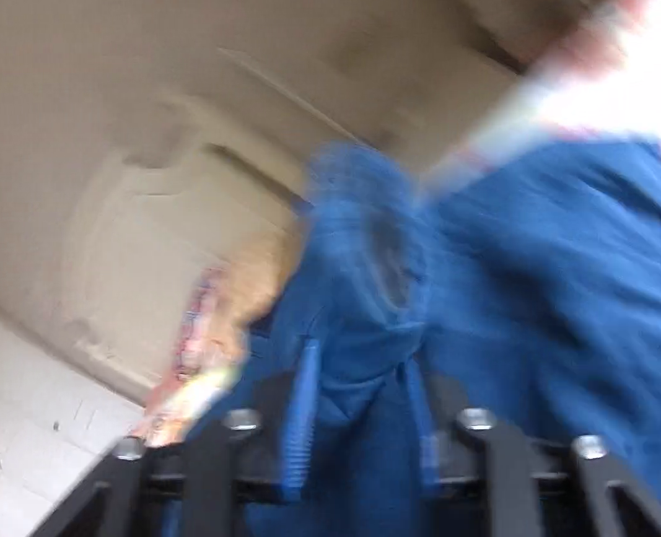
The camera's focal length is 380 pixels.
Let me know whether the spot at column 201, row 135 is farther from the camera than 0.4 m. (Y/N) Y.
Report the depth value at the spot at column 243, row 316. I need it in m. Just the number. 0.995
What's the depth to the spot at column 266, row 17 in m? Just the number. 0.817
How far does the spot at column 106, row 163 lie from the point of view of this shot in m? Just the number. 1.088
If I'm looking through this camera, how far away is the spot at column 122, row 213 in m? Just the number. 1.186
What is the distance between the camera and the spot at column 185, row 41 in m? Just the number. 0.858
